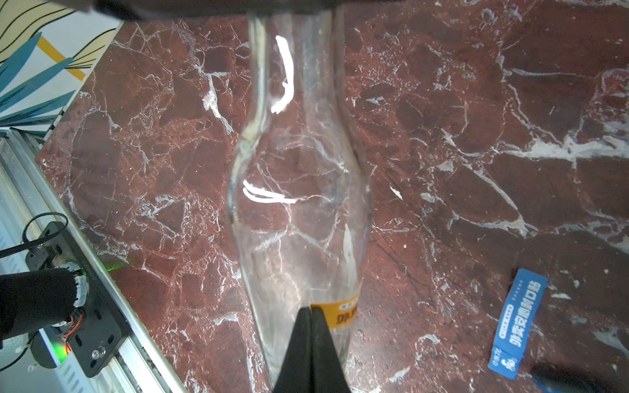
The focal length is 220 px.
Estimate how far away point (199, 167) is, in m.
0.28
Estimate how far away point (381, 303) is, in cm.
20.6
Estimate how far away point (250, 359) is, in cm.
23.1
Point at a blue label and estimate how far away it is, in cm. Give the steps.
Pixel: (523, 302)
Opposite edges: (499, 373), (532, 273)
Size in pixels = √((532 - 499)² + (373 - 273)²) = 105 px
Real size ≈ 7.9 cm
Depth = focal length · real size / size in pixels = 220 · 7.9 / 105 = 16.6 cm
